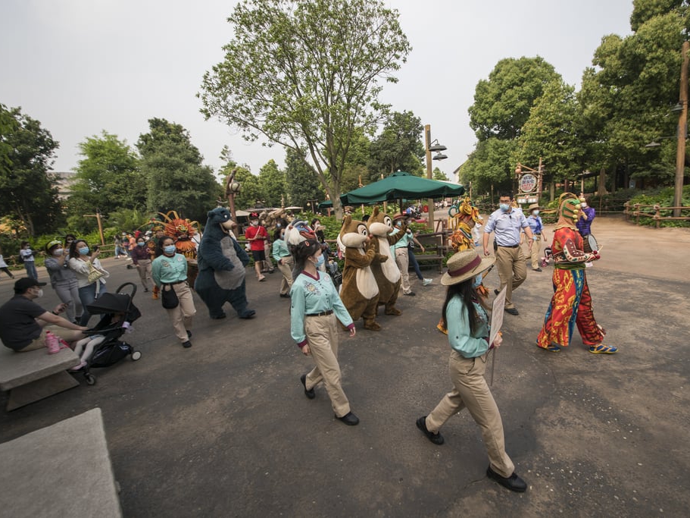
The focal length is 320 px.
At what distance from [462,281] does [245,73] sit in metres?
14.4

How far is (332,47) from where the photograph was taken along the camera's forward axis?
505 inches

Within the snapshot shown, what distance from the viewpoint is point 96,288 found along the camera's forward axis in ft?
19.7

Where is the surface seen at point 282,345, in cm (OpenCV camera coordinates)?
(-99, 135, 496)

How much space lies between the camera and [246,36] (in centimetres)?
1284

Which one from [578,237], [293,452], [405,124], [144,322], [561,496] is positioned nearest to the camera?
[561,496]

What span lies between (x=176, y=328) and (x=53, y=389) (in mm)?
1587

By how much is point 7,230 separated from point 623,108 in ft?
165

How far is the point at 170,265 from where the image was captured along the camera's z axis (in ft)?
16.2

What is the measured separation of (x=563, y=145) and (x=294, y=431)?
26974 mm

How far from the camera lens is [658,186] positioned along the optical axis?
67.7ft

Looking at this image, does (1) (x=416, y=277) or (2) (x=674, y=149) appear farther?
(2) (x=674, y=149)

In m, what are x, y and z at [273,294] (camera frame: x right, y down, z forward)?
(-1.80, 0.89, 7.99)

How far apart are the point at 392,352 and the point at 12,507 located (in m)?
3.67

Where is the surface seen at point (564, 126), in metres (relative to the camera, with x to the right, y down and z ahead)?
(15.31, -9.26, 22.45)

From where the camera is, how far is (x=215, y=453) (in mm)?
2833

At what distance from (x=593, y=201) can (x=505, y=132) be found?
12.7m

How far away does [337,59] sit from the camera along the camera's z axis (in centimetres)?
1302

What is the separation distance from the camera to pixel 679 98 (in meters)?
14.9

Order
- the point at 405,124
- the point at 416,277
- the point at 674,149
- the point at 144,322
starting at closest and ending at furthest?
the point at 144,322 → the point at 416,277 → the point at 674,149 → the point at 405,124

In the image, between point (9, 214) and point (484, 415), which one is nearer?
point (484, 415)

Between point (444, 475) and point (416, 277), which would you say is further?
point (416, 277)

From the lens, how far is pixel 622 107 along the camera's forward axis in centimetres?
1626
